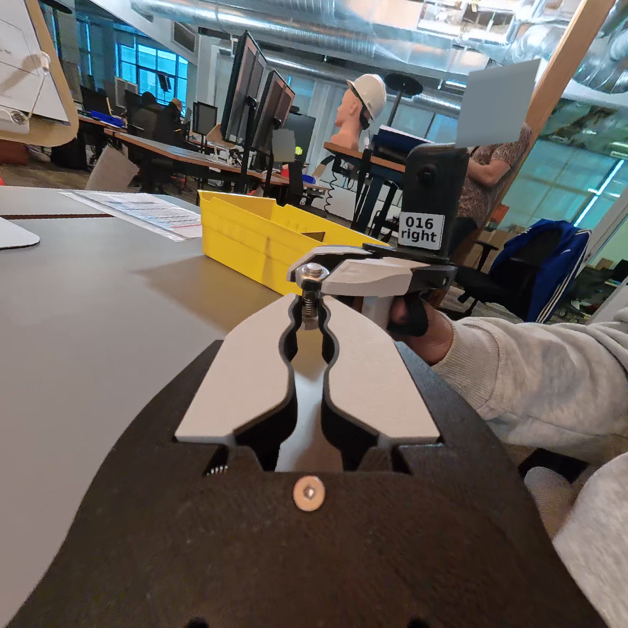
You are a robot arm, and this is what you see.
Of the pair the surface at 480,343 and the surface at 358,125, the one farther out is the surface at 358,125.
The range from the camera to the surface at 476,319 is 268 mm.
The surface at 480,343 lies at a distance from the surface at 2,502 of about 331 mm.
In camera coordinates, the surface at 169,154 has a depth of 1900 mm.
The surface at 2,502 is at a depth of 128 mm.
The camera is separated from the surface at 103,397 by 189 mm.
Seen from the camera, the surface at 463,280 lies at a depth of 2020 mm.
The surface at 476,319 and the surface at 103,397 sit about 331 mm from each other.
